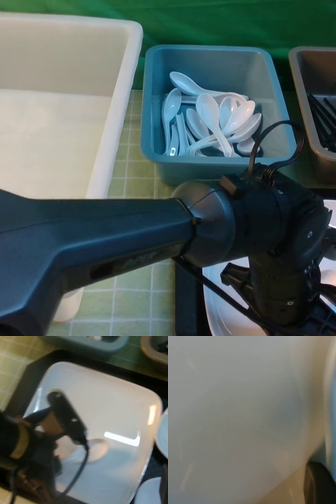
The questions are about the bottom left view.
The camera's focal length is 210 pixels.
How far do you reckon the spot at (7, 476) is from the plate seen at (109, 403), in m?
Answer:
~0.233m
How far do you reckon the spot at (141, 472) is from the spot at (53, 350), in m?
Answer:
~0.317m
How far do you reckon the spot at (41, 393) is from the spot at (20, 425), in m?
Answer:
~0.199m
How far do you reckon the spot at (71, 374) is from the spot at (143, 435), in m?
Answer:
~0.193m
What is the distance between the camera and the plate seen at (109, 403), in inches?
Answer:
~16.4in
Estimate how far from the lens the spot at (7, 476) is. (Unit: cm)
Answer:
~40.0cm
